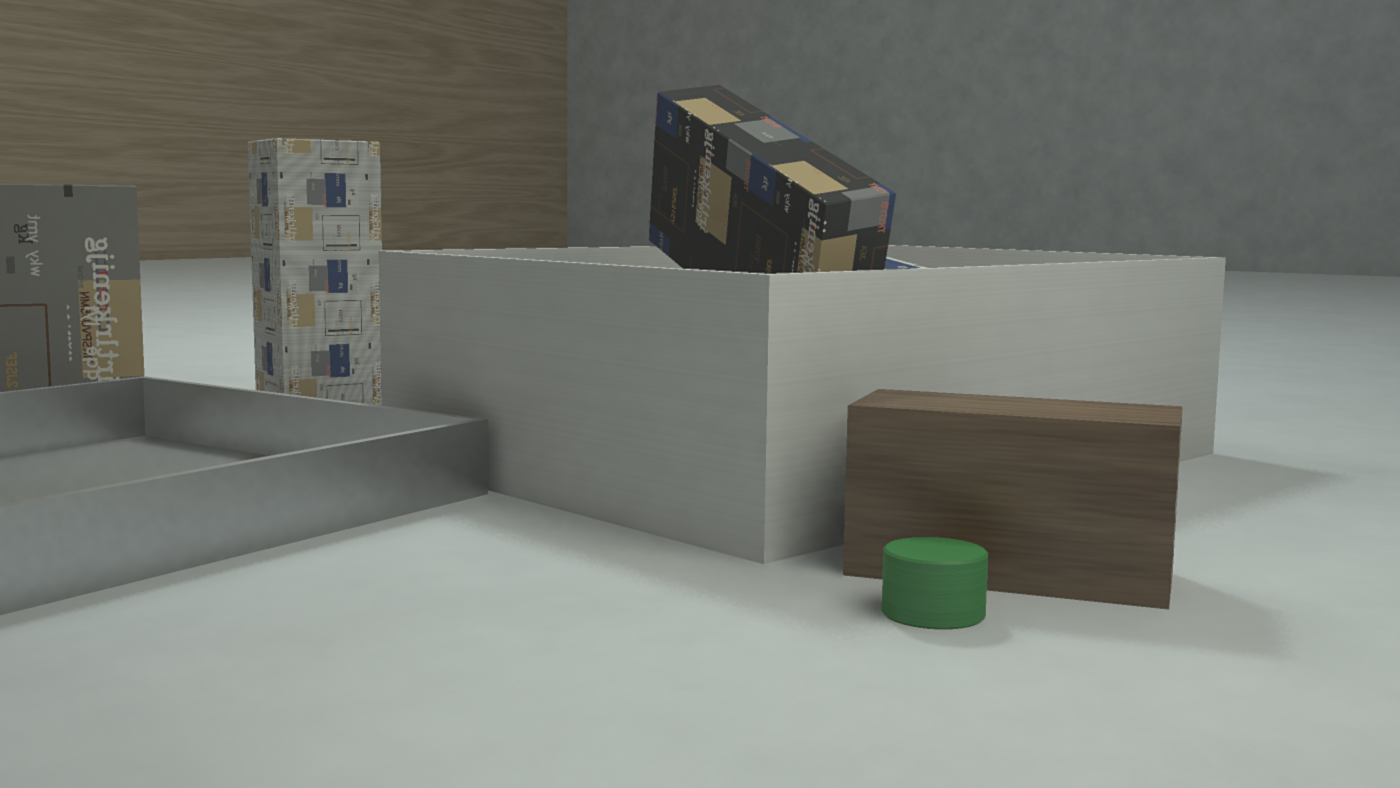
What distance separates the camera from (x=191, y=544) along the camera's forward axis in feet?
1.827

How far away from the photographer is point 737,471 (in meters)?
0.581

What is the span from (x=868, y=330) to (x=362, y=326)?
1.531 feet

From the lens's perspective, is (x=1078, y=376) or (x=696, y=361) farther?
(x=1078, y=376)

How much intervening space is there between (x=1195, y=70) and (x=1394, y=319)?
1.678 meters

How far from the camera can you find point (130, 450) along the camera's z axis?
0.799m

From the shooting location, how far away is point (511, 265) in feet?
2.243

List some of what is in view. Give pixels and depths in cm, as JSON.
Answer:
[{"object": "box", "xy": [316, 267], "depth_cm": 93.4}]

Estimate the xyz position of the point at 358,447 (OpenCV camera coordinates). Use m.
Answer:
(-0.155, 0.024, 0.628)

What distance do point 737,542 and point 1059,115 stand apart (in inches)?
129.66

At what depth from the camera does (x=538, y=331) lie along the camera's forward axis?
2.206 feet

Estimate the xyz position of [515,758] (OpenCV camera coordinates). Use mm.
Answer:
(-49, 98, 371)

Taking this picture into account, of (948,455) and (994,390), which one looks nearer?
(948,455)

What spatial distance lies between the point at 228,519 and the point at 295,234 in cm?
39.4

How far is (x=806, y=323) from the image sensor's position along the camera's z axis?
0.577 meters

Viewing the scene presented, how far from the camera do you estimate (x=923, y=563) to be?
486 mm

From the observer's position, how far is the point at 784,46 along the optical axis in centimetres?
407.3
